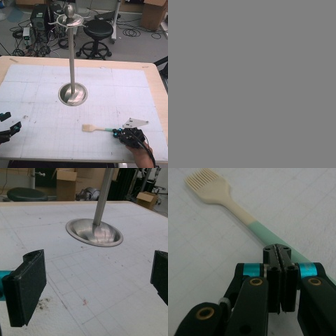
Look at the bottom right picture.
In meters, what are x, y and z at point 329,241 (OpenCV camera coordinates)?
(0.060, -0.008, 0.115)

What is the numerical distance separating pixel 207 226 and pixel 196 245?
0.068 ft

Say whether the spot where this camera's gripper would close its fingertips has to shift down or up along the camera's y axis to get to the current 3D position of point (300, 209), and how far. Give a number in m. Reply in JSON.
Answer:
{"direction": "up", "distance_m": 0.045}

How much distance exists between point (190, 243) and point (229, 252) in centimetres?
3.7

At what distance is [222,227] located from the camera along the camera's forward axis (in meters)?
0.14

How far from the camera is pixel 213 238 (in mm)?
131

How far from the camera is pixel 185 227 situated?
14.0 centimetres

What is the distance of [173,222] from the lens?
0.14 m

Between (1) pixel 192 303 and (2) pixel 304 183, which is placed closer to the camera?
(1) pixel 192 303

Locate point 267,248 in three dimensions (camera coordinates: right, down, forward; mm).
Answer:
(10, -2, 95)

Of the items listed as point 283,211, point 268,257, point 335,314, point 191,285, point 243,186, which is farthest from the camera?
point 243,186

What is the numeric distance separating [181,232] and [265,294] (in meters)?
0.11

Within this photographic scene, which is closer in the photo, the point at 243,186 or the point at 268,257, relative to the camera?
the point at 268,257

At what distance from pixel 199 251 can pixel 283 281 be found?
0.264 ft

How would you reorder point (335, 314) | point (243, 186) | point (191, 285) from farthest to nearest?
point (243, 186) > point (191, 285) > point (335, 314)

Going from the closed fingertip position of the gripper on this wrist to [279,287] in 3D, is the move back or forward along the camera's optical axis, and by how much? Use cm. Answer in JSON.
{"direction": "back", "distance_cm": 3.8}

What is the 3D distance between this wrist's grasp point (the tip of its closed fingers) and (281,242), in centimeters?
1.9

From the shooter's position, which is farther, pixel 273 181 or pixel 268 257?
pixel 273 181

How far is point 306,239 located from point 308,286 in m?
0.06

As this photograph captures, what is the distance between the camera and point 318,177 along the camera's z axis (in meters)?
0.15

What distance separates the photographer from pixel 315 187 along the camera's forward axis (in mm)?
143

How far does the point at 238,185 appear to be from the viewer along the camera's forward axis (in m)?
0.16

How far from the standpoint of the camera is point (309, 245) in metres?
0.12

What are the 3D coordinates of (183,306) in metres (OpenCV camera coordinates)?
(-0.048, 0.038, 0.108)

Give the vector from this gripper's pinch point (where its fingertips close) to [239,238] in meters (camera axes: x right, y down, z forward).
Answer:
(-0.025, -0.018, 0.016)

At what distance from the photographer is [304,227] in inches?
4.87

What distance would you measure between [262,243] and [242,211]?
4.0 centimetres
